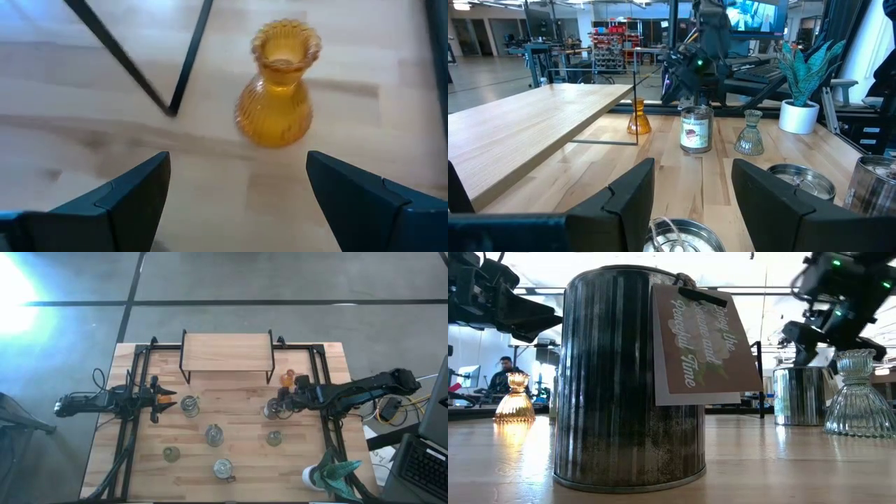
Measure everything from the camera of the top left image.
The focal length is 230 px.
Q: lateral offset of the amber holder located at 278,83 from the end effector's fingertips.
right: 24 mm

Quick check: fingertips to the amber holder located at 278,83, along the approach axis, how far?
48 mm

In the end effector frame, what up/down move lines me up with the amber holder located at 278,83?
up: 30 mm

